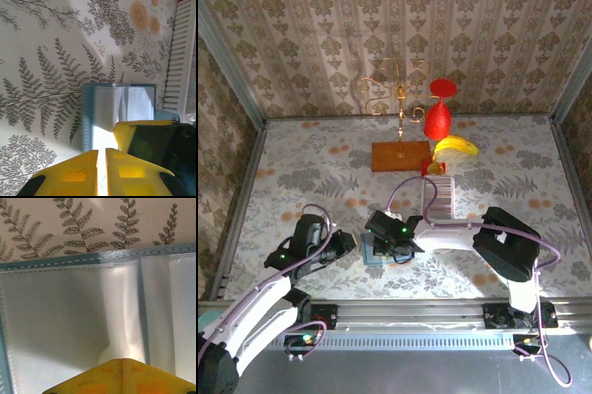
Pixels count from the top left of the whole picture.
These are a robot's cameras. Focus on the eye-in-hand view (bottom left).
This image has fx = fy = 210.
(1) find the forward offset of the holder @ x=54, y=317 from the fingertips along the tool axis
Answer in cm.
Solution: 2.1 cm
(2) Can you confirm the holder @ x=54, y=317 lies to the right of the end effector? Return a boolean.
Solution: false
